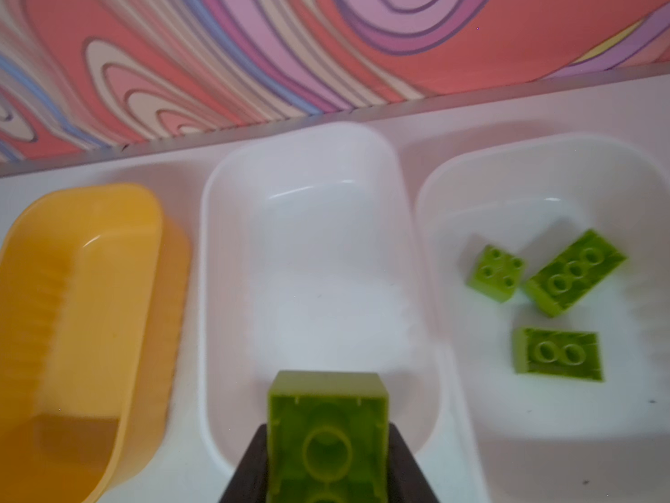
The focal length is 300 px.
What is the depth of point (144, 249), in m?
0.33
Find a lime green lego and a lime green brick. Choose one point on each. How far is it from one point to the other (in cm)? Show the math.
Lime green lego: pixel (326, 500), depth ≈ 7.8 cm
Lime green brick: pixel (555, 353), depth ≈ 21.4 cm
Offset in the image plane ≈ 16.5 cm
Depth offset = 21.4 - 7.8 = 13.6 cm
Total distance = √(offset in the image plane² + depth offset²) = √(16.5² + 13.6²) = 21.4 cm
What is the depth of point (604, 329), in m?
0.23
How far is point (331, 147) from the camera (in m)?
0.27
